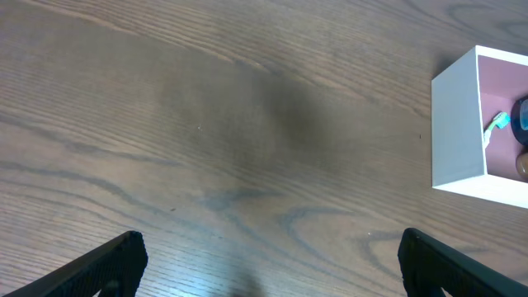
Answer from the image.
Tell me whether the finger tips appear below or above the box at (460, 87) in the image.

below

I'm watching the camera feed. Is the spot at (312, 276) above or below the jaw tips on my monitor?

below

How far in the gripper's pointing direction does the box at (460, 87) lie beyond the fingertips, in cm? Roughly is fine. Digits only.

31

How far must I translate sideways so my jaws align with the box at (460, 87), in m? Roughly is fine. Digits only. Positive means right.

0.28

